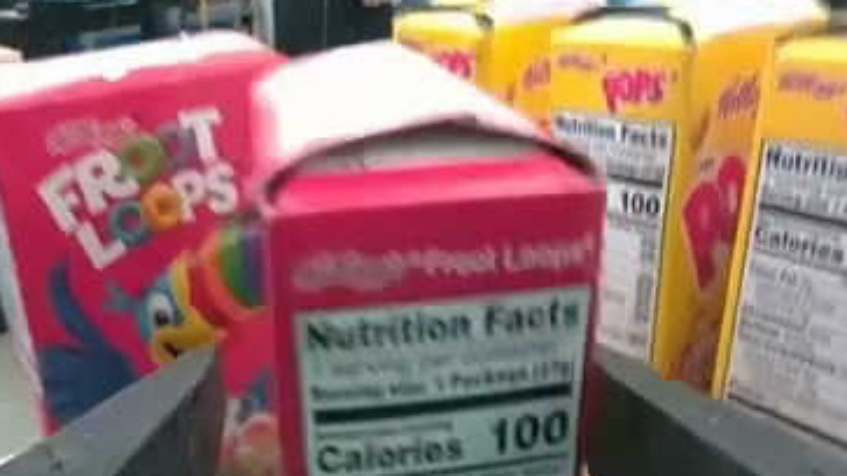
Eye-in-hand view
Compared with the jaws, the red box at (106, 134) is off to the left.
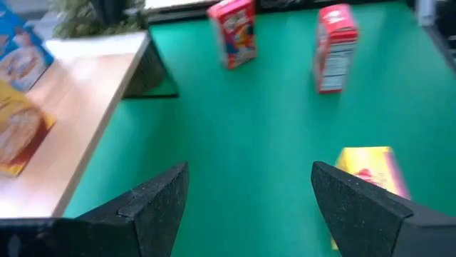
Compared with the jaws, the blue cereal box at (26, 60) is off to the left.
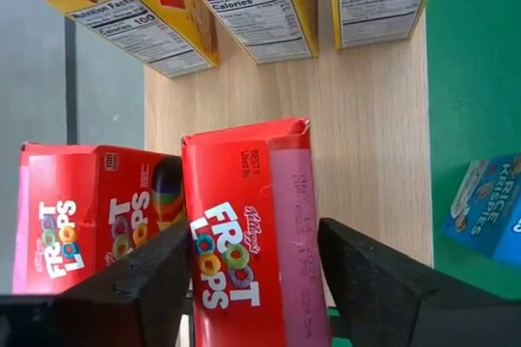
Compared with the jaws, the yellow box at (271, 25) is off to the right.
